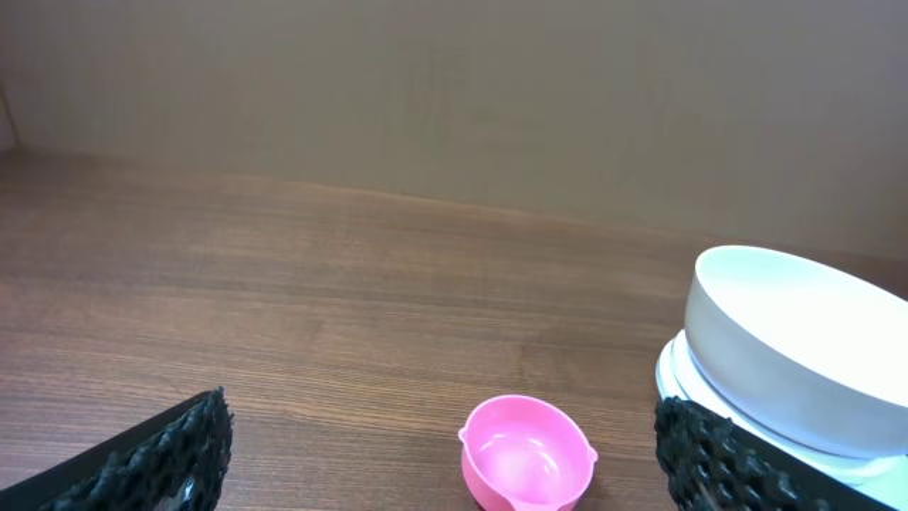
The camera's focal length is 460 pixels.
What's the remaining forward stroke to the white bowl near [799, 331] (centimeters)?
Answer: 22.8 cm
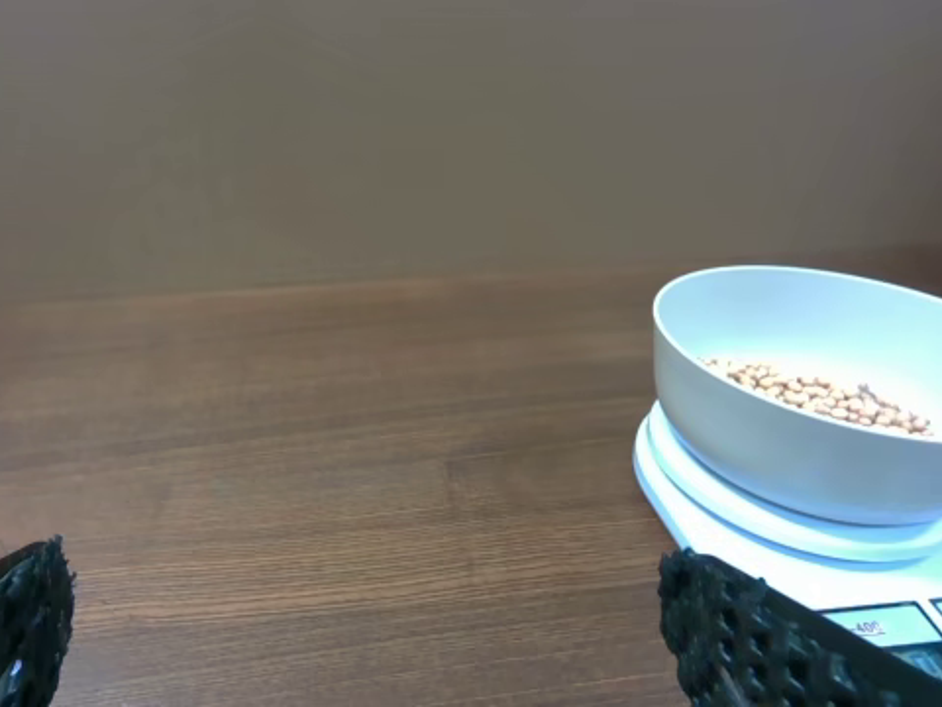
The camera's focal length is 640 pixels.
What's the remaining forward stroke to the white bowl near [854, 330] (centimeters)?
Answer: 25.4 cm
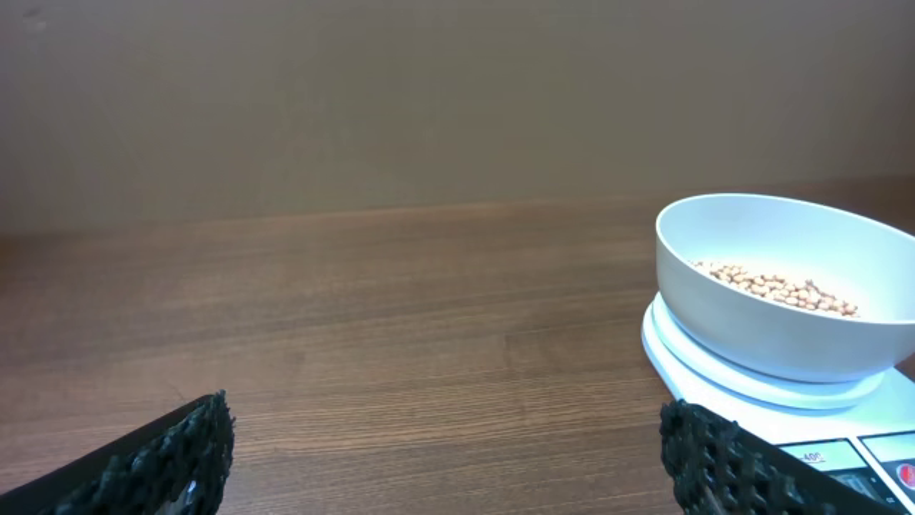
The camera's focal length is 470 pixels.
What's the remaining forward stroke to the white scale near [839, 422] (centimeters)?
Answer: 13.1 cm
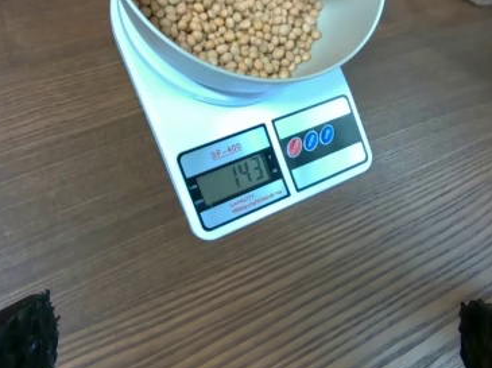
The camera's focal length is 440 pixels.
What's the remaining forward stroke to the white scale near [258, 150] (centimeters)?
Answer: 21.1 cm
